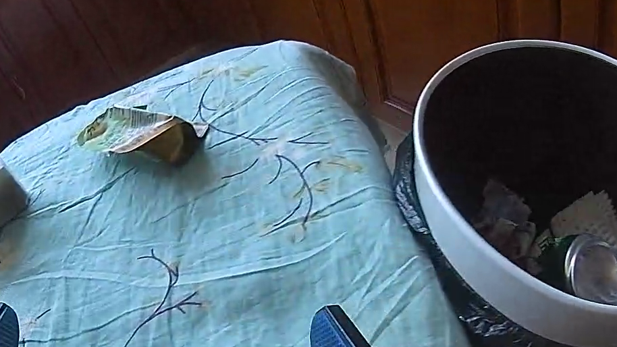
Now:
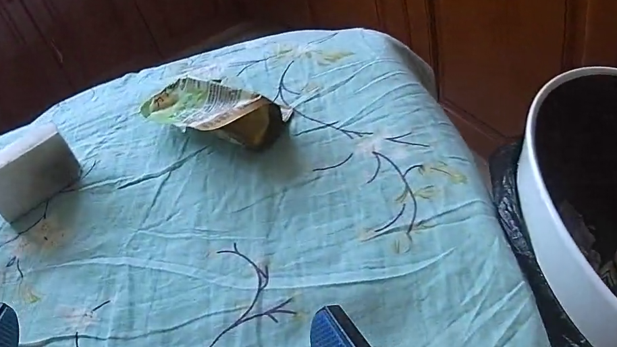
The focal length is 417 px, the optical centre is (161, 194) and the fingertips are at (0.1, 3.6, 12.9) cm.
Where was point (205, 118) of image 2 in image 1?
[125, 142]
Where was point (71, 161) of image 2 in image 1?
[18, 192]
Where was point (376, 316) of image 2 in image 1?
[271, 301]
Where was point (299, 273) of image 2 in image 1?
[204, 269]
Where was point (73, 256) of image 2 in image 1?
[22, 274]
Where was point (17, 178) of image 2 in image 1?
out of view
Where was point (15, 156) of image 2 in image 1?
out of view
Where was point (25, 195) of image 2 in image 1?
out of view
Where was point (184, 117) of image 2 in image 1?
[111, 143]
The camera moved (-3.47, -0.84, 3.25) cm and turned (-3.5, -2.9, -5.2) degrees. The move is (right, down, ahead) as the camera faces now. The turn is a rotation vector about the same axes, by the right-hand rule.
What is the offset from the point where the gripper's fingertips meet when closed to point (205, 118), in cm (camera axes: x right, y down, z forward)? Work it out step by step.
Same point in image 1: (125, 142)
Lens distortion: small
Without the rotation = (125, 142) rotated by (3.5, 2.9, 5.2) degrees = (152, 114)
Shift in x = 152 - 205 = -53 px
Pixels from centre = 152 - 161 = -9 px
Depth = (focal length · move right - pixels from centre · move ahead) / shift = (417 · (-3.47) - (-9) · 3.25) / (-53) = (-1446.99 - (-29.25)) / (-53) = -1417.74 / (-53) = 26.7 cm
Right of the camera = (x - centre x) · depth / focal length = (205 - 161) · 26.7 / 417 = 2.8 cm
Down from the camera = (y - centre y) · depth / focal length = (118 - 194) · 26.7 / 417 = -4.9 cm
From the fingertips = (right, down, depth) - fingertips = (2.8, -4.9, 26.7) - (0.1, 3.6, 12.9) = (2.7, -8.5, 13.8) cm
Between the fingers? no
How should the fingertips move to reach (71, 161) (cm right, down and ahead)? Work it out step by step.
Same point in image 1: (18, 192)
Lens distortion: too large to triangulate
Estimated depth ≈ 32.2 cm
Right of the camera ≈ -7.1 cm
Down from the camera ≈ -2.6 cm
From the fingertips = (right, down, depth) - fingertips = (-7.1, -2.6, 32.2) - (0.1, 3.6, 12.9) = (-7.2, -6.2, 19.3) cm
Between the fingers? no
